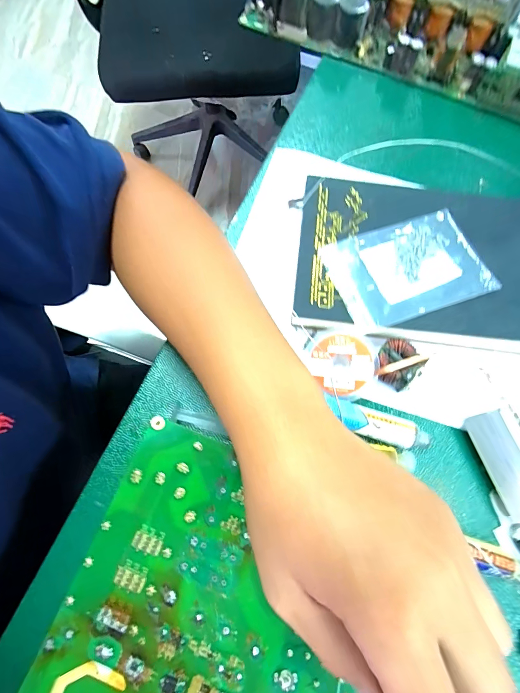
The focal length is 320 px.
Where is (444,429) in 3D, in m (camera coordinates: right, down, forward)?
(0.136, 0.061, 0.237)

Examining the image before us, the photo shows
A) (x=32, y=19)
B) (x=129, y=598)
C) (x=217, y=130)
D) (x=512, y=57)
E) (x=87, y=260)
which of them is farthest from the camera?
(x=32, y=19)

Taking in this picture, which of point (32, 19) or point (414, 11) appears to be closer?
point (414, 11)

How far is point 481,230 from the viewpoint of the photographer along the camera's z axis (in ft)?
0.893

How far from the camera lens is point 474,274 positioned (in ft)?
0.831

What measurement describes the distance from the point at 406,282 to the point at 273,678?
10.28 inches

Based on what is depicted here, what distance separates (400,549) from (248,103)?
125.4 cm

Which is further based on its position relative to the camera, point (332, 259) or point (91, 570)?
point (332, 259)

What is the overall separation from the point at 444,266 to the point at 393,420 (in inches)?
5.28

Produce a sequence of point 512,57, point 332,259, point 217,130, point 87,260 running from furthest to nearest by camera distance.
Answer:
point 217,130
point 512,57
point 332,259
point 87,260

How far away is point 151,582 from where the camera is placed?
172 millimetres

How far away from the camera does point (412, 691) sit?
0.095 meters

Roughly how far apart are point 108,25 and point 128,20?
0.200ft

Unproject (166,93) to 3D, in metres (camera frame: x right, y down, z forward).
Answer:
(-0.234, -0.633, 0.799)

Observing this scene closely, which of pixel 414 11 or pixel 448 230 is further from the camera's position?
pixel 414 11

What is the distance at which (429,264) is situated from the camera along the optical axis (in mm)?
259

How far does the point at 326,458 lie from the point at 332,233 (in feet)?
0.643

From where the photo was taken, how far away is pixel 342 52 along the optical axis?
1.151 ft

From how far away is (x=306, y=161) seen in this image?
0.294 m

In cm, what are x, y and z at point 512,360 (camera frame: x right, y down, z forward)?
(19.8, 1.1, 25.1)

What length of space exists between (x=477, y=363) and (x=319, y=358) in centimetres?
12.3

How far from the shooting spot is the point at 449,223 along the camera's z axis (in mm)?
271

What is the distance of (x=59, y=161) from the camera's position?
0.191 m
